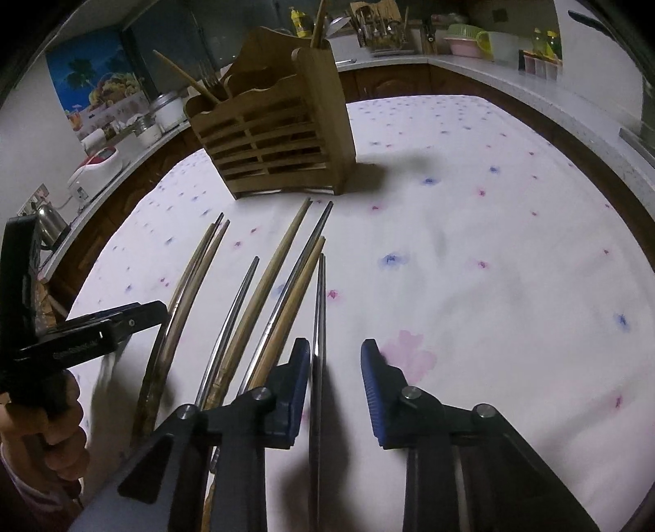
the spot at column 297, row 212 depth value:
0.218 m.
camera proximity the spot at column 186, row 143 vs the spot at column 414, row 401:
The spot at column 414, row 401.
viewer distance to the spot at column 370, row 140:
0.283 m.
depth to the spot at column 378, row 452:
0.094 m.
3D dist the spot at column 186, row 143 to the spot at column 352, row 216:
1.553 m.
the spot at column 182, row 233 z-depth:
0.263 m.
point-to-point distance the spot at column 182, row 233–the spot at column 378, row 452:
0.297 m.
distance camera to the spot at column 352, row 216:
0.196 m.
